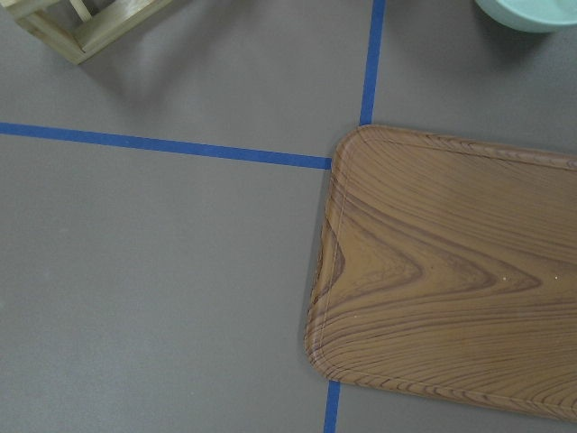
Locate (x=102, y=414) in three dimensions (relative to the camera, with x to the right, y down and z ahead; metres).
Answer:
(-0.162, 0.170, 0.363)

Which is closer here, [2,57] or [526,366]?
[526,366]

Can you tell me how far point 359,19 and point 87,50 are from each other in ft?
0.760

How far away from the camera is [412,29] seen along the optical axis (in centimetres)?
35.3

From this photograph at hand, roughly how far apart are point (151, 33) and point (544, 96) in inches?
13.25

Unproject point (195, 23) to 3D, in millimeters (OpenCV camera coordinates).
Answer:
(-81, -169, 361)

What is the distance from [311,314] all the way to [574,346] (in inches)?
8.44

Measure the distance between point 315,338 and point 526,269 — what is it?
0.180m

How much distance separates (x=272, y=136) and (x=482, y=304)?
0.730ft

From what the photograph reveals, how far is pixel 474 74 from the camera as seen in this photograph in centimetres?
35.1

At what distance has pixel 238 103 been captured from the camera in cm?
35.9

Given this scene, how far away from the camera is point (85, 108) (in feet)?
1.197

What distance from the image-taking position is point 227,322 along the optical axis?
14.13 inches

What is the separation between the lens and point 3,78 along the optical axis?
1.208 feet

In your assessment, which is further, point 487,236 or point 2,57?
point 2,57

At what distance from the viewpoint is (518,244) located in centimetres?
34.1

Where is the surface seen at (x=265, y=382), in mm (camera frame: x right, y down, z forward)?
(-20, 139, 357)

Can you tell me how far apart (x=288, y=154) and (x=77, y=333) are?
240mm

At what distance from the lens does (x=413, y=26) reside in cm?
35.3

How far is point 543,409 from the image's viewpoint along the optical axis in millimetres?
341
